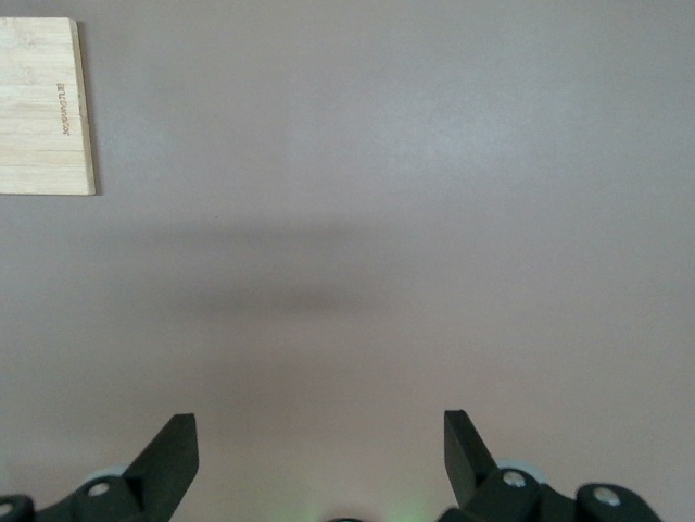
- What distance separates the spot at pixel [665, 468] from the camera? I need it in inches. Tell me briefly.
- In this image, the depth of the spot at pixel [665, 468] is roughly 25.7 in.
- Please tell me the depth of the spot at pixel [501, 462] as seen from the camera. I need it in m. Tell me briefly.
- The spot at pixel [501, 462] has a depth from the camera of 0.672 m.
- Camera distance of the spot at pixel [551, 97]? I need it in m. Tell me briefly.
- From the lens, the spot at pixel [551, 97] is about 0.549 m away.
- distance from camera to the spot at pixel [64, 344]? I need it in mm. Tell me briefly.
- Looking through the camera, the spot at pixel [64, 344] is about 679 mm away.
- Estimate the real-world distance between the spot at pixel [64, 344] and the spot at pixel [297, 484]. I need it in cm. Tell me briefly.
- distance from the spot at pixel [64, 344] to the spot at pixel [297, 484] is roughly 44.8 cm
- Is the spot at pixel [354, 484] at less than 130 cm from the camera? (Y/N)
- Y
